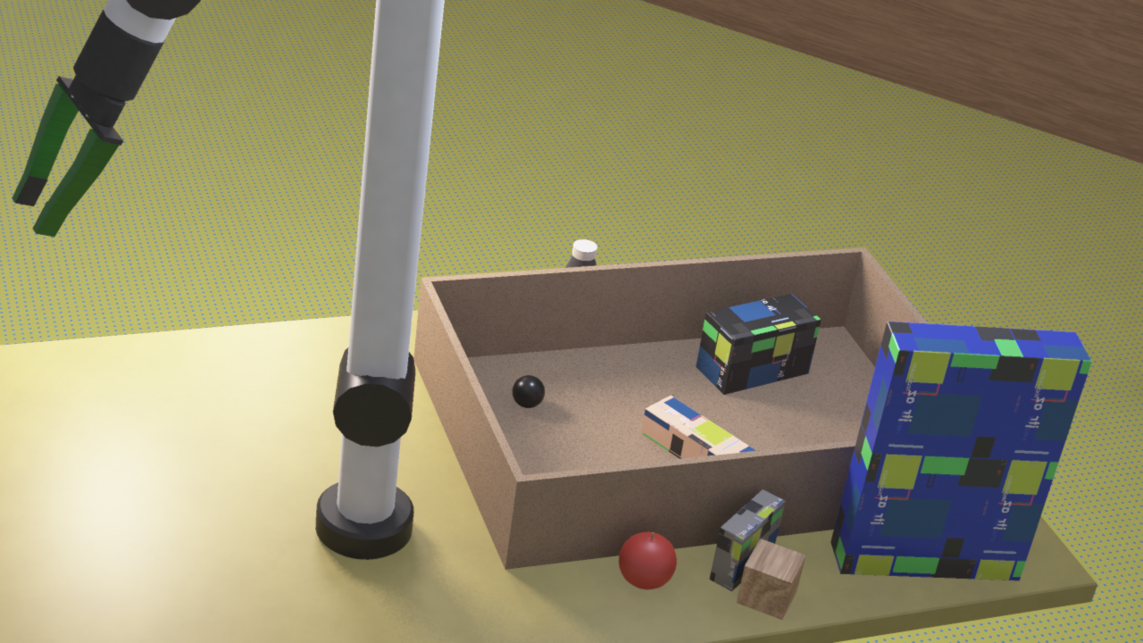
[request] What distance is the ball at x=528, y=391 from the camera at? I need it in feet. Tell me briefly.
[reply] The depth is 7.4 ft.
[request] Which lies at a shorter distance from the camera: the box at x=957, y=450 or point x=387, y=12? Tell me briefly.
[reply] It looks like point x=387, y=12 is nearer.
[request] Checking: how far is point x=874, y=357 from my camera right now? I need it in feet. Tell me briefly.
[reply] Maybe 8.1 ft.
